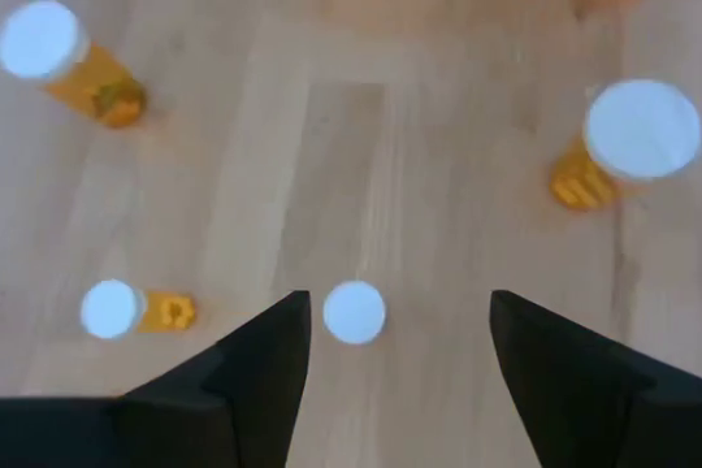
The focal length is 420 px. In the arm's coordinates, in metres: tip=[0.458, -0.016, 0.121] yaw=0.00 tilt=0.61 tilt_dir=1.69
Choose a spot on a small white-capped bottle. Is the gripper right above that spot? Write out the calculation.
Small white-capped bottle: at (354, 312)
Going straight down, the gripper lands at: (403, 329)
Gap right in the image ≈ -0.020 m
Gap up in the image ≈ 0.005 m
Image right, in the arm's axes = (cos(yaw), sin(yaw)) = (cos(0.00), sin(0.00)) = (1.000, 0.000)
Image up, in the arm's axes = (-sin(yaw), cos(yaw)) = (0.000, 1.000)
Move = gap right × image right + gap up × image up = -0.020 × (1.000, 0.000) + 0.005 × (0.000, 1.000) = (-0.020, 0.005) m
Target = tip + move = (0.458, -0.016) + (-0.020, 0.005) = (0.438, -0.011) m
Length of the move = √((-0.020)² + 0.005²) = 0.021 m
Lined up (within 0.02 m)? 0.021 ≥ 0.02, so no
